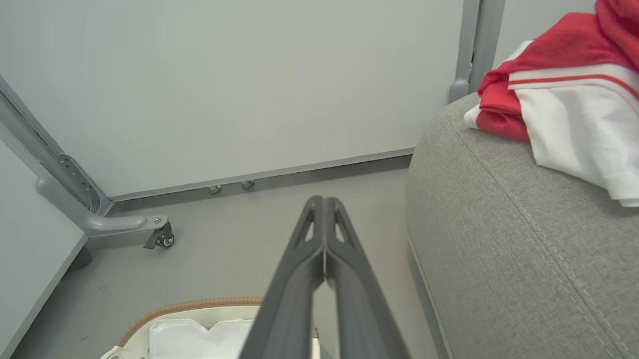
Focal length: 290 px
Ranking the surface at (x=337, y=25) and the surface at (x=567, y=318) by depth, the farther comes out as the surface at (x=337, y=25).
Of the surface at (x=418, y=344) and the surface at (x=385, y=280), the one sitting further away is the surface at (x=385, y=280).
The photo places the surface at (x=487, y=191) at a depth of two hundred sixty-nine millimetres.
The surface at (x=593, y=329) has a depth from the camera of one hundred sixty-nine millimetres.
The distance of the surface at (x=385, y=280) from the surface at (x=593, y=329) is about four hundred eight millimetres.
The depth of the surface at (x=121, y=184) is seven hundred eighty-five millimetres.
